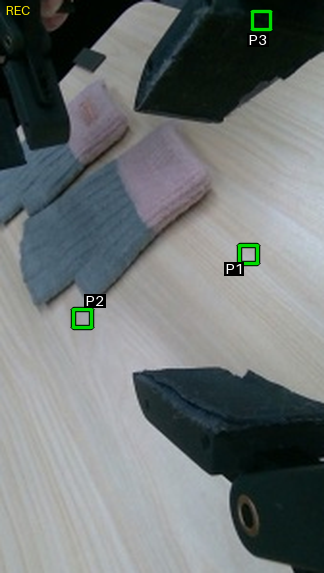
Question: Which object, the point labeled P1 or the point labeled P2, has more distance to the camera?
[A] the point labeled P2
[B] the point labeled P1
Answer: A

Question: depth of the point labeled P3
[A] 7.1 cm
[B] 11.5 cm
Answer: A

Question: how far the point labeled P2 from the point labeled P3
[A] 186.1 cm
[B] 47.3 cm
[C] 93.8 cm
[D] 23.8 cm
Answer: D

